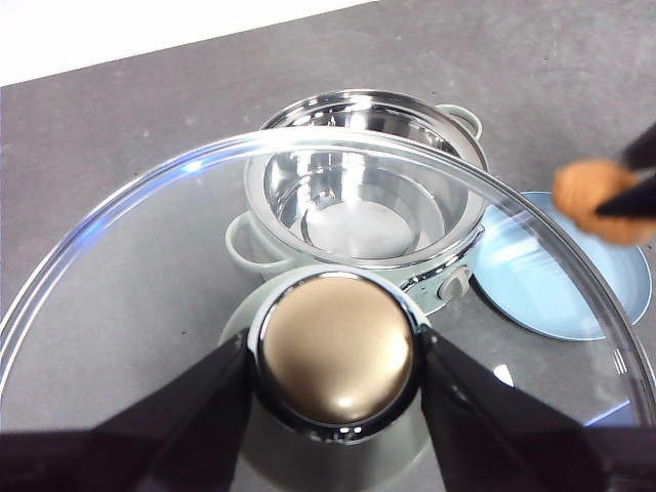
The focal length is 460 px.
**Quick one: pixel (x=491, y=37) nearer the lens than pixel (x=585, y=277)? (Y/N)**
N

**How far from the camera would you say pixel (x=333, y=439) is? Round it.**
~4 inches

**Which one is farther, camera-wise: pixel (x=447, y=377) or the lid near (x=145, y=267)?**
the lid near (x=145, y=267)

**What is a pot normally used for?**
Cooking food

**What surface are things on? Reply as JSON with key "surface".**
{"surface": "dark grey tabletop"}

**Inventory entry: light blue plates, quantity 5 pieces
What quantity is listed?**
5 pieces

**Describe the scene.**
A clear lid with a round knob is held in dark gripper fingers above a dark grey surface. Beyond it is an open, pale-green electric pot with a shiny metal interior and two side handles. To the right, a blurry orange object is held by something dark over a light blue plate.

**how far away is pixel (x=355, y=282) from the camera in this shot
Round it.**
~5 inches

